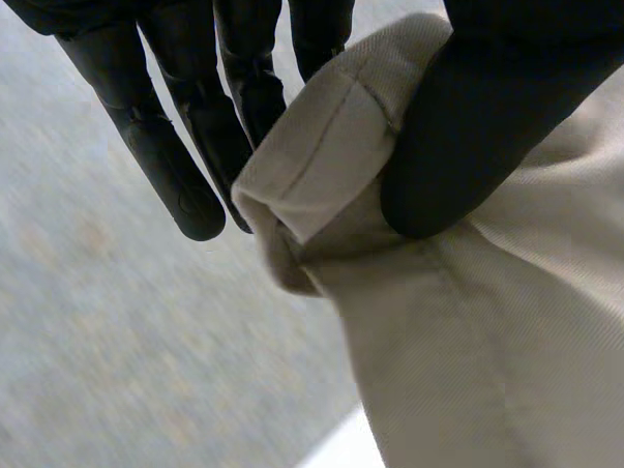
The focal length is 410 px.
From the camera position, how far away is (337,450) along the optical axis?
1.751 feet

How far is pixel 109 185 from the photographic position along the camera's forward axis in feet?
1.655

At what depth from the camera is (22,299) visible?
1.526ft

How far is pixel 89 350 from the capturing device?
1.583 feet

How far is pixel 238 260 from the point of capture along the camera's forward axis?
21.60 inches

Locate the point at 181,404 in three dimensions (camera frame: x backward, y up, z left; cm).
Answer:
(-51.1, -21.7, 16.6)

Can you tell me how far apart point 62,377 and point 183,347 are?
14.0cm

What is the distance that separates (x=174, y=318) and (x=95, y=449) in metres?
0.176

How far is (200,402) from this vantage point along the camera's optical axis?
0.518m

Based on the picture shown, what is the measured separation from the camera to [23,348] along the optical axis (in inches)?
18.17

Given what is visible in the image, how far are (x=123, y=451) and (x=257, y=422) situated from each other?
0.542ft

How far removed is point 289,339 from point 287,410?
0.318ft

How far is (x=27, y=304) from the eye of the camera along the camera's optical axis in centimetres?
46.6

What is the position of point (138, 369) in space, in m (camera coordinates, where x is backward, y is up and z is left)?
(-0.498, -0.168, 0.216)

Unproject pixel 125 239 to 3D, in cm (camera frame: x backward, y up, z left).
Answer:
(-50.5, -0.7, 23.4)

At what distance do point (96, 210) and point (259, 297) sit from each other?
0.233m

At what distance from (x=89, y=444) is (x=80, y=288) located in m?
0.186

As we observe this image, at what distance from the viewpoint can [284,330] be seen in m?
0.561
